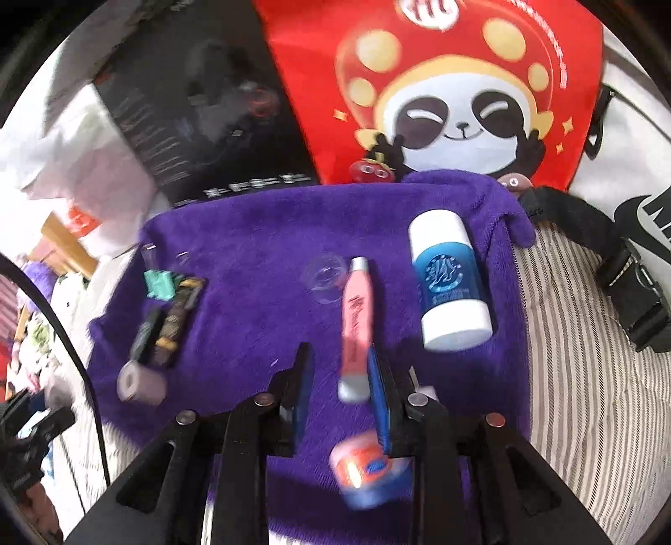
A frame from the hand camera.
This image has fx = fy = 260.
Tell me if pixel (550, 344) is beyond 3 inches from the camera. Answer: yes
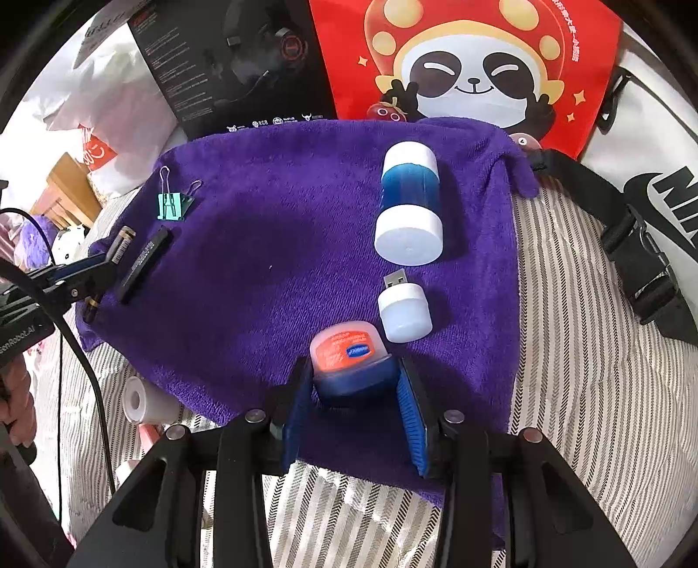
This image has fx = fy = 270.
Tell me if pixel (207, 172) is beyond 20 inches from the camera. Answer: no
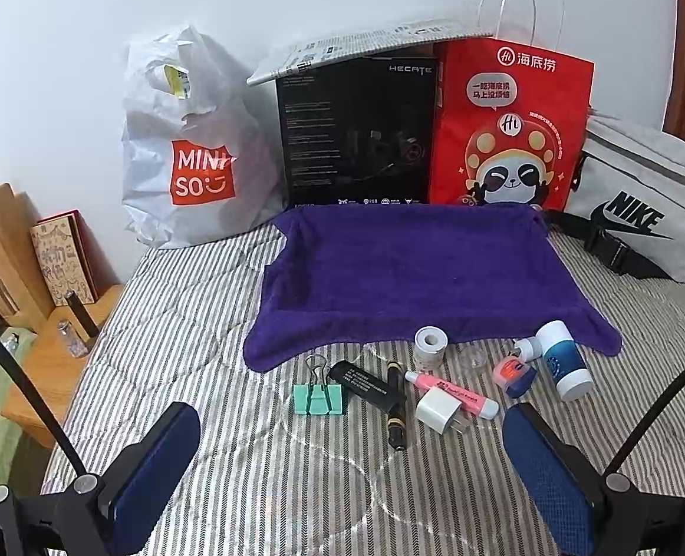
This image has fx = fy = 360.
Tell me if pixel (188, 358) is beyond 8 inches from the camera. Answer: yes
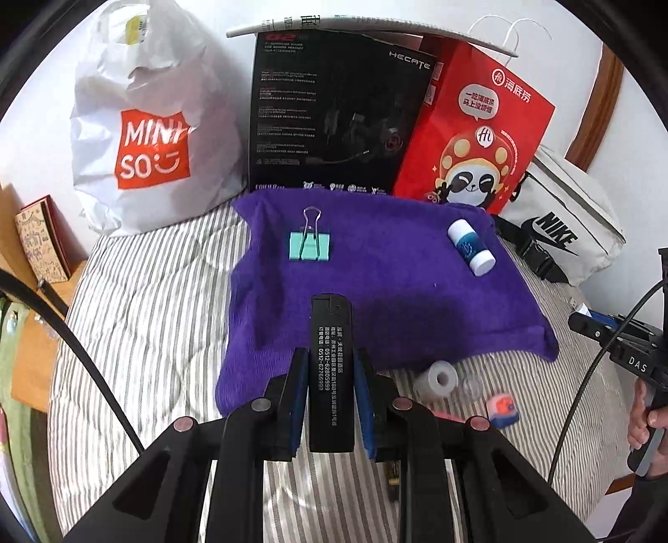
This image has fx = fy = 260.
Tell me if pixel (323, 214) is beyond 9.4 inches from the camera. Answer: yes
